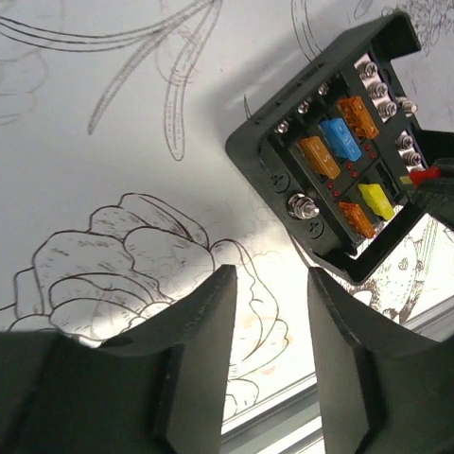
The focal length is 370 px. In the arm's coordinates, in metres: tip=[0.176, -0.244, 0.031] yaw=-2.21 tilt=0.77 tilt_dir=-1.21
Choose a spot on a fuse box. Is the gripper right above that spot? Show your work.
Fuse box: pixel (329, 150)
Where the gripper would land: (233, 253)
Error right in the image ≈ 0.032 m
Error up in the image ≈ 0.047 m
Image right, in the arm's axes = (cos(yaw), sin(yaw)) = (cos(-2.21), sin(-2.21)) = (-0.597, -0.803)
Image up, in the arm's axes = (-sin(yaw), cos(yaw)) = (0.803, -0.597)
Move = error right · image right + error up · image up = 0.032 · (-0.597, -0.803) + 0.047 · (0.803, -0.597) = (0.019, -0.054) m
Goal = tip + move = (0.176, -0.244) + (0.019, -0.054) = (0.195, -0.298) m
Length of the move = √(0.019² + (-0.054)²) = 0.057 m
Lined up (within 0.02 m)? 0.057 ≥ 0.02, so no
